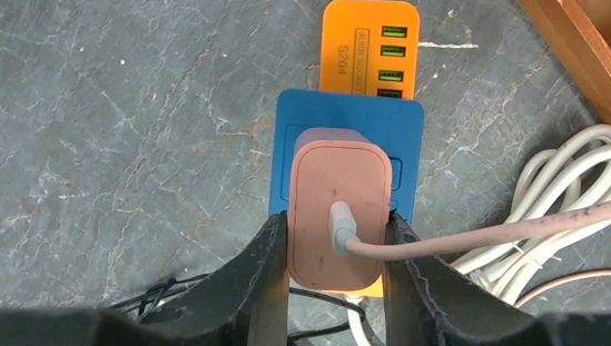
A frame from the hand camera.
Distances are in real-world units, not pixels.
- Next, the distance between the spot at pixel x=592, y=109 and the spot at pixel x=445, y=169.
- Straight line: 8.8 centimeters.
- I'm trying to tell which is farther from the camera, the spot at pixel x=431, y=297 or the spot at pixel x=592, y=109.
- The spot at pixel x=592, y=109 sits farther back.
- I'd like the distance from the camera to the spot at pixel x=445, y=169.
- The depth is 27.7 centimeters.
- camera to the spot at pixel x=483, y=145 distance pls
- The camera is 27.0 centimeters from the spot at pixel x=483, y=145.
